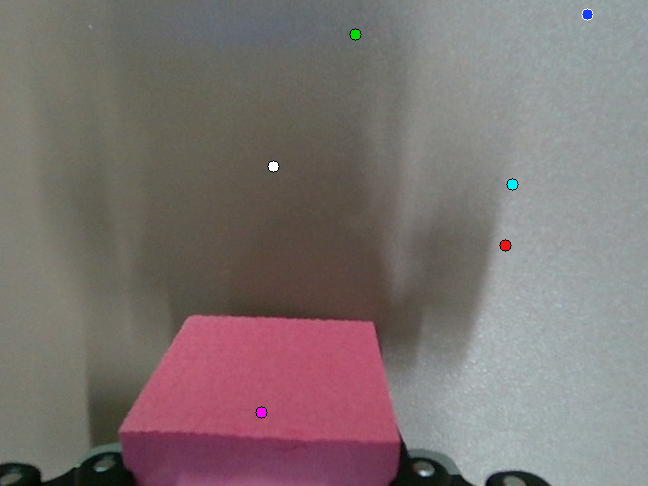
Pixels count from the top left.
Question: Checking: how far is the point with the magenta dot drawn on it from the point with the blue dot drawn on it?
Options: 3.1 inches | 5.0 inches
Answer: 5.0 inches

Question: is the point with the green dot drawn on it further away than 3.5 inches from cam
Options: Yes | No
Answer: Yes

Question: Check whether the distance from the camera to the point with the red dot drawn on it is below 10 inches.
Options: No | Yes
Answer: Yes

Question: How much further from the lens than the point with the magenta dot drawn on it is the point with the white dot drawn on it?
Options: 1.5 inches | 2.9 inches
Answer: 1.5 inches

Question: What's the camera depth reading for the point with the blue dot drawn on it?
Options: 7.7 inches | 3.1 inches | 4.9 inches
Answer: 4.9 inches

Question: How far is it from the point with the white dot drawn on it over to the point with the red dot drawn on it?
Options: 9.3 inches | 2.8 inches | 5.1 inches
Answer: 2.8 inches

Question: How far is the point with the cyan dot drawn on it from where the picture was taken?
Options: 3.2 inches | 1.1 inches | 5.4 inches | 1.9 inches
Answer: 5.4 inches

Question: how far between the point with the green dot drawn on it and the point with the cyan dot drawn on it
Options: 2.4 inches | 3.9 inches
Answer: 2.4 inches

